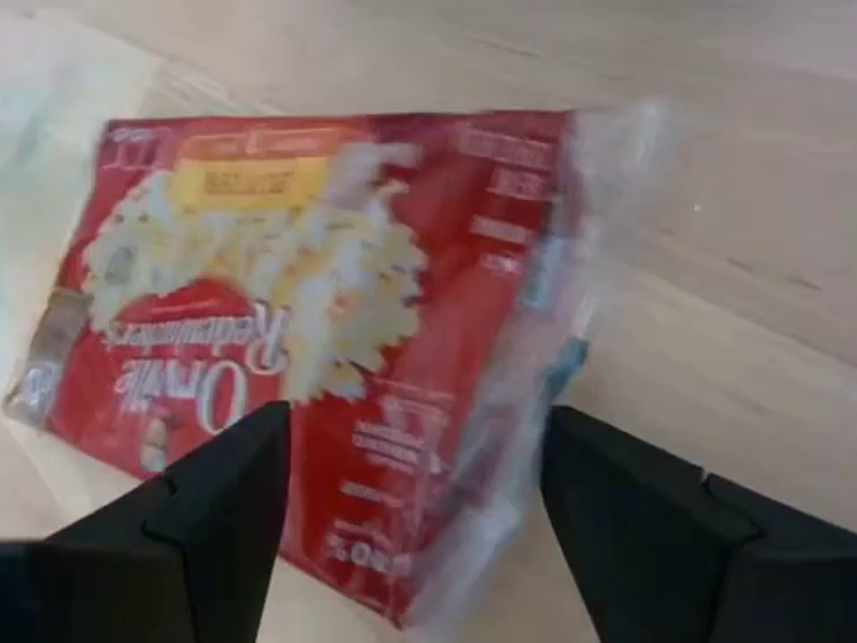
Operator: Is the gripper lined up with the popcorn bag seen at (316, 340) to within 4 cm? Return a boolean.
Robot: true
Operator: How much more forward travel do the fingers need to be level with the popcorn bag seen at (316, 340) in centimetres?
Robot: 1.8 cm
